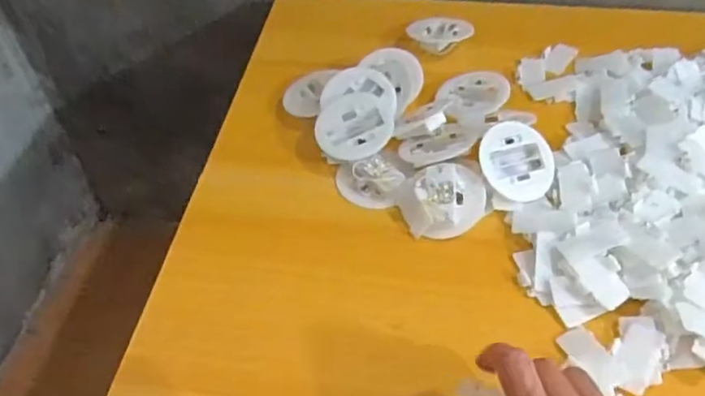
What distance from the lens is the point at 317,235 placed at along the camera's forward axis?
0.513 m

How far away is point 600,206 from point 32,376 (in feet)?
2.829

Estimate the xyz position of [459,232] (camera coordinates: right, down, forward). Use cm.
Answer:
(8.3, 2.7, 49.2)

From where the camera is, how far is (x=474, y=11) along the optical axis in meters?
0.720

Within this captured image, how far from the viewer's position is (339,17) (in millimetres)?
726

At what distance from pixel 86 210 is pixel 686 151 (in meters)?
0.970

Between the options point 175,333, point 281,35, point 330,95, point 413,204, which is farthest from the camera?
point 281,35

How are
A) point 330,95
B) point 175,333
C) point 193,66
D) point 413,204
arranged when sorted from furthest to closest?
point 193,66, point 330,95, point 413,204, point 175,333

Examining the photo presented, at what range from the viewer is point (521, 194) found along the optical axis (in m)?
0.508

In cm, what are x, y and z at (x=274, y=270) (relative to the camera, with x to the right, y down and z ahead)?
(-6.1, 5.7, 49.3)

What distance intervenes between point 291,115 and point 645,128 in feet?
1.020

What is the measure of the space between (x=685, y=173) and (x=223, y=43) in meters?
0.643

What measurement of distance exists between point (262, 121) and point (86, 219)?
67.5cm

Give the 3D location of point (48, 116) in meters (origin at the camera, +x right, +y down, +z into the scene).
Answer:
(-0.478, -0.128, 0.992)

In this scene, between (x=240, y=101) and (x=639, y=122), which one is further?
(x=240, y=101)

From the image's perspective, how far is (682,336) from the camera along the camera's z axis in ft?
1.370

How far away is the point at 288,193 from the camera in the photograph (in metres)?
0.540

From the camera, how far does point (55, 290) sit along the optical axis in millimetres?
1037

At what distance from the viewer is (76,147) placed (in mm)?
1038

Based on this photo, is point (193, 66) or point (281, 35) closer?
point (281, 35)

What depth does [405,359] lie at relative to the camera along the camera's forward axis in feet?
1.386

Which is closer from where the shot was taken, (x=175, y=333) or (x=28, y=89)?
(x=175, y=333)

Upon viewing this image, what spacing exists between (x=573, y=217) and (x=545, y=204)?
0.029 meters
